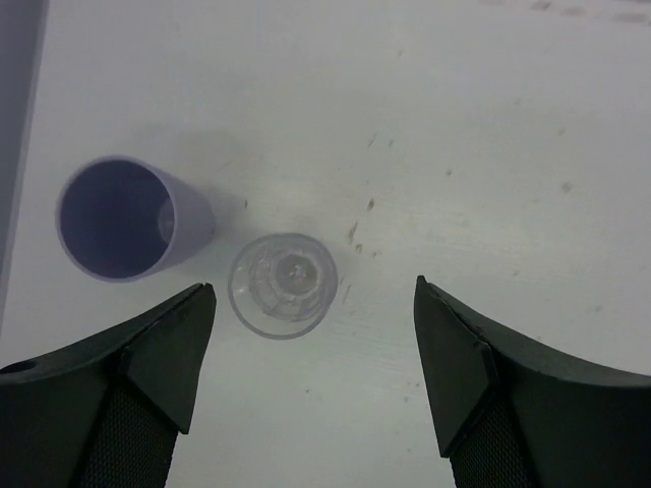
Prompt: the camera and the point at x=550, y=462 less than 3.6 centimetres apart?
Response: No

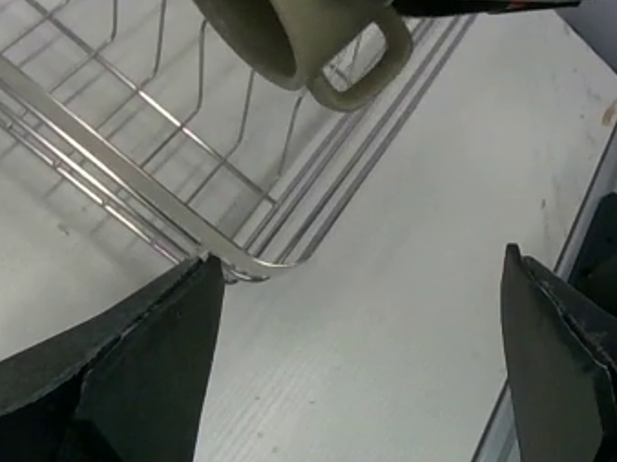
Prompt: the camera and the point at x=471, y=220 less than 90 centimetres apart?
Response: Yes

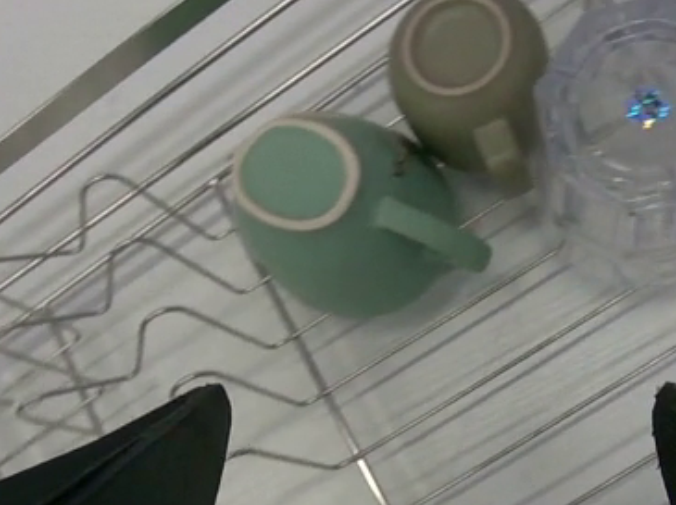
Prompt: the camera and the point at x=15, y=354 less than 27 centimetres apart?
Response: No

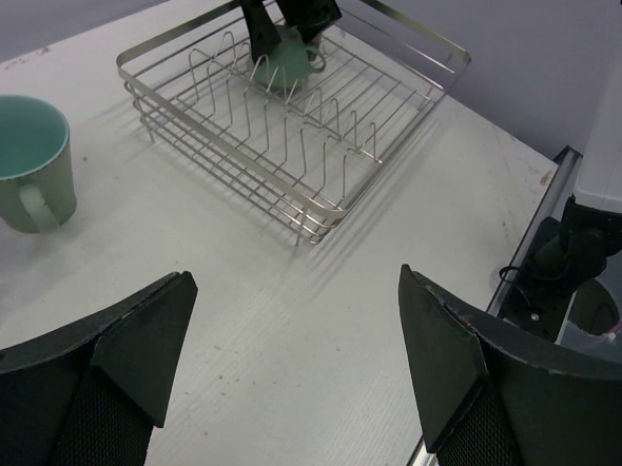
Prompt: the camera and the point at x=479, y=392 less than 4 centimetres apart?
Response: No

